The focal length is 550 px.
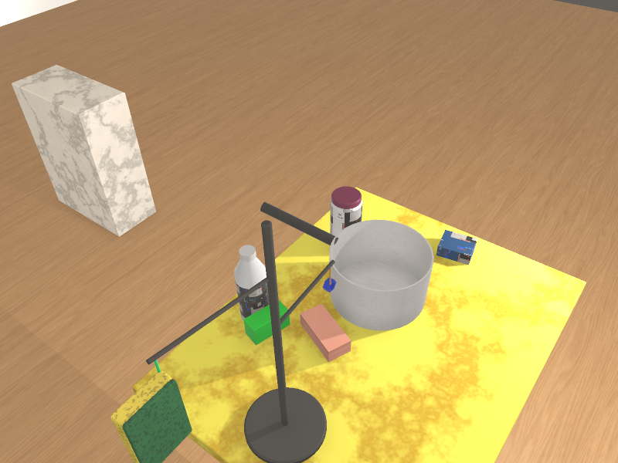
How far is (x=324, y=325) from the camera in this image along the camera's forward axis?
104.2 cm

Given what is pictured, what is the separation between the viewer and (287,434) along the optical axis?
0.896m

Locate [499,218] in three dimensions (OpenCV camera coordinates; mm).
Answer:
(924, -62, 2683)

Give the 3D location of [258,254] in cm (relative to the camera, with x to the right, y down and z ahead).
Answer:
(-23.2, 10.4, 253.1)

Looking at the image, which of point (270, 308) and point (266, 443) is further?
point (266, 443)

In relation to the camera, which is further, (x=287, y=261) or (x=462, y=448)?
(x=287, y=261)

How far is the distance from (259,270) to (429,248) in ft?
1.098

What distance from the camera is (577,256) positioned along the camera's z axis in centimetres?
247.6

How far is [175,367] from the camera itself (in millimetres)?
1015

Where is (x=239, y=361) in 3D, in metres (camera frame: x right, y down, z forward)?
(-0.128, 0.241, 1.022)

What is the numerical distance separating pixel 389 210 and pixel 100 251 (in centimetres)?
169.2

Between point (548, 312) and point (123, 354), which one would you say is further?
point (123, 354)

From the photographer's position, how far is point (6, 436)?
1.882 metres

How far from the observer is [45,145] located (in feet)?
8.441

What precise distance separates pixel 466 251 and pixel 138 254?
5.792ft

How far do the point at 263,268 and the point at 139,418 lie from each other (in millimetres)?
504

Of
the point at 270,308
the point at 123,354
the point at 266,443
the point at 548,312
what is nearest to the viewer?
the point at 270,308

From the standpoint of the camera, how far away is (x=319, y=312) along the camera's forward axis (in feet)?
3.497

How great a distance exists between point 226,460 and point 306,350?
24.5cm

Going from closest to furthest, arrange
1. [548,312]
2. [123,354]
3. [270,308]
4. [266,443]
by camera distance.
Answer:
[270,308]
[266,443]
[548,312]
[123,354]

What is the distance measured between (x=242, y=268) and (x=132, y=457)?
0.458m

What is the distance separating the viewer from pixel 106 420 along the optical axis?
1.919 metres

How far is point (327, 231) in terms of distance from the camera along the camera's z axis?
129.1 centimetres
